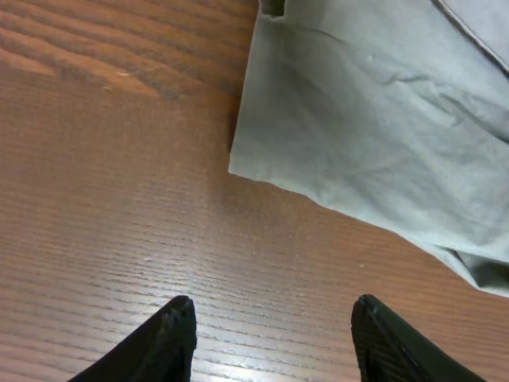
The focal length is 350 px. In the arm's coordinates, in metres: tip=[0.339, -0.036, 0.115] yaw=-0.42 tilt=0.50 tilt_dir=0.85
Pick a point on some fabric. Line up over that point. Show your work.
Fabric: pixel (393, 126)
Going straight down, the gripper lands at: (243, 248)
Gap right in the image ≈ 0.101 m
Gap up in the image ≈ 0.081 m
Image right, in the arm's axes = (cos(yaw), sin(yaw)) = (cos(-0.42), sin(-0.42)) = (0.913, -0.408)
Image up, in the arm's axes = (-sin(yaw), cos(yaw)) = (0.408, 0.913)
Move = gap right × image right + gap up × image up = 0.101 × (0.913, -0.408) + 0.081 × (0.408, 0.913) = (0.125, 0.033) m
Target = tip + move = (0.339, -0.036) + (0.125, 0.033) = (0.464, -0.003) m
Length of the move = √(0.125² + 0.033²) = 0.129 m
Lined up to begin with (within 0.02 m)? 0.129 ≥ 0.02, so no
